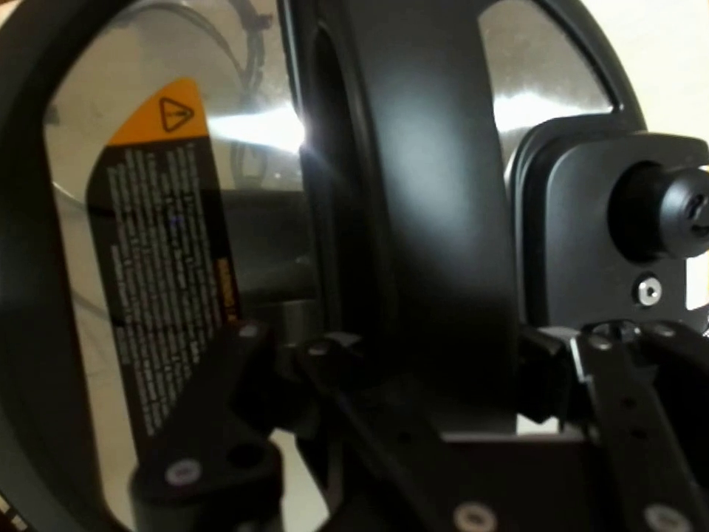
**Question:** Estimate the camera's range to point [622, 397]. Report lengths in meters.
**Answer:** Approximately 0.098 meters.

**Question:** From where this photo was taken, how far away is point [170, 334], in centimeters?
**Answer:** Approximately 14.7 centimeters.

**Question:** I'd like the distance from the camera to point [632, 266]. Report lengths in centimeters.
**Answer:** Approximately 18.0 centimeters.

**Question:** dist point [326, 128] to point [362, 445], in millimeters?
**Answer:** Approximately 79 millimeters.

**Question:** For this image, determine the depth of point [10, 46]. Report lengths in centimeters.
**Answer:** Approximately 13.8 centimeters.

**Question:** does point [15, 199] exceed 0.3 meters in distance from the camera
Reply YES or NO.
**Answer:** NO.

